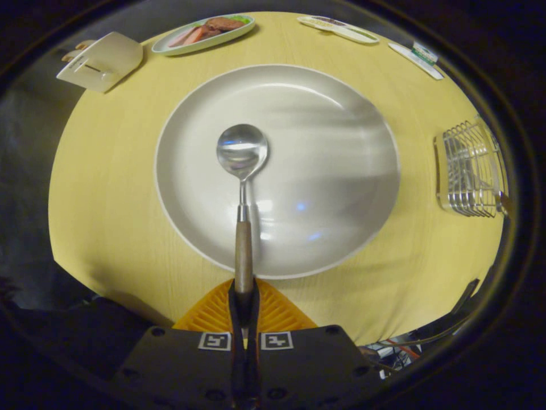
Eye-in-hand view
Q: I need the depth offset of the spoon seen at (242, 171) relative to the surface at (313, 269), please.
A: ~25 mm
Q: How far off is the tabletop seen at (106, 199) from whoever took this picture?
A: ~178 mm
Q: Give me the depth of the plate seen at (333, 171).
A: ~155 mm
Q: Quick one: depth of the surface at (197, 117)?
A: ~158 mm
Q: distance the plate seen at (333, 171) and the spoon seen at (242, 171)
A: ~78 mm
